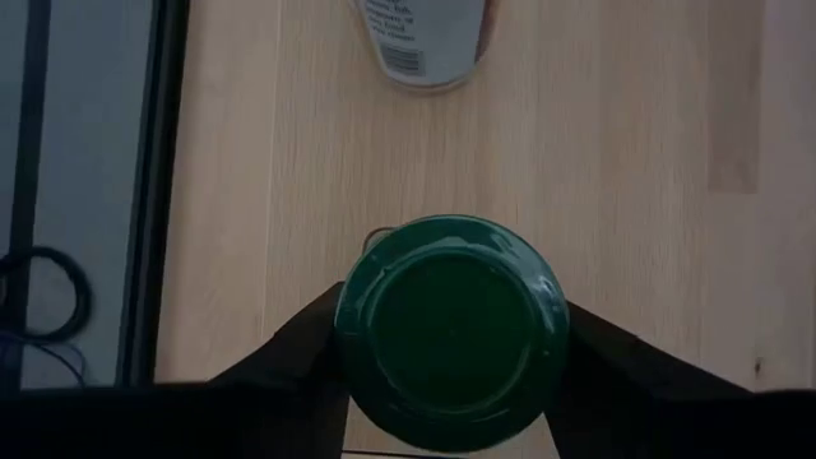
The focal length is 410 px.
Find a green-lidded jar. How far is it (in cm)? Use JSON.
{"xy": [451, 320], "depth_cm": 7.3}
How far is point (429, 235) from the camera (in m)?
0.08
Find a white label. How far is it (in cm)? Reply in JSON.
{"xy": [423, 31], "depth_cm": 13.2}
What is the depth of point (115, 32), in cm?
121.0
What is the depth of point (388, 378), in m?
0.07
